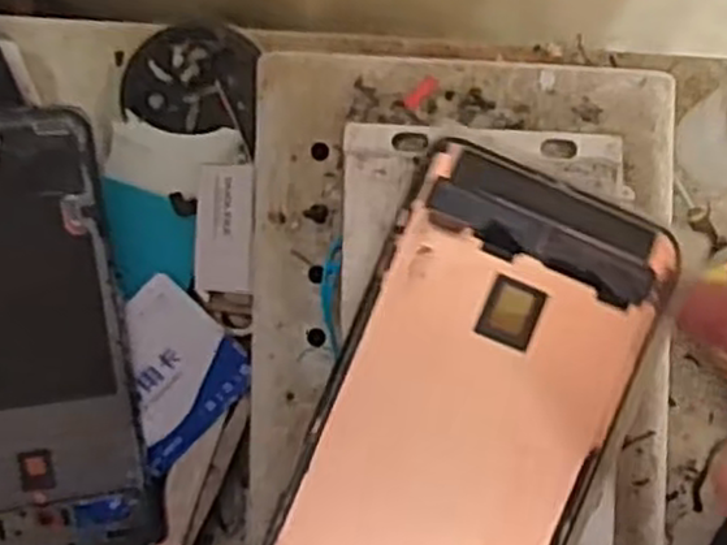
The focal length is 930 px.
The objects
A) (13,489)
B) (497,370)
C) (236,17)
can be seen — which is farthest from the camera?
(236,17)

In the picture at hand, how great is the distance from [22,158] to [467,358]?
0.614 ft

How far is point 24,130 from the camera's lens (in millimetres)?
353

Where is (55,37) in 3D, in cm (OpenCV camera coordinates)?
(-11.6, -8.9, 39.1)

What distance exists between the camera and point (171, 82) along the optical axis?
384 millimetres

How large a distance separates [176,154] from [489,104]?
13.2cm

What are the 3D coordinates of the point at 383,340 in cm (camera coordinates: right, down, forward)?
(0.6, 1.8, 24.6)

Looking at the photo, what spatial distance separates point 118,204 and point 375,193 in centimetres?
14.2

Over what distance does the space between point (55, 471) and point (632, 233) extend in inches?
8.98

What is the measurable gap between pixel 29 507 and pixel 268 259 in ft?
0.46

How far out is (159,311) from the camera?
1.189 ft

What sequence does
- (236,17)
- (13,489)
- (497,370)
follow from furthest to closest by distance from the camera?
1. (236,17)
2. (13,489)
3. (497,370)

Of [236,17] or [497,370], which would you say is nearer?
[497,370]

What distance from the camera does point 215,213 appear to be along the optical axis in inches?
14.26

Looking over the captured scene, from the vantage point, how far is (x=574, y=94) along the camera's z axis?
30.3 cm

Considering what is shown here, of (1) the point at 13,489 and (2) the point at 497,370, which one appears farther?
(1) the point at 13,489

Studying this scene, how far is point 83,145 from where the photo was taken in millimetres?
355

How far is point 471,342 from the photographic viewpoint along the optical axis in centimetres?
24.5

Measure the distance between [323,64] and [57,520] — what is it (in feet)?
0.63

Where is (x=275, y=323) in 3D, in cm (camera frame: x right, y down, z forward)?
(-2.7, 1.7, 30.2)

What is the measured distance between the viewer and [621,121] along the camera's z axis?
302 mm

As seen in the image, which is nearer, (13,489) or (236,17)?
(13,489)

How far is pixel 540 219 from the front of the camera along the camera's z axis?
0.803 ft
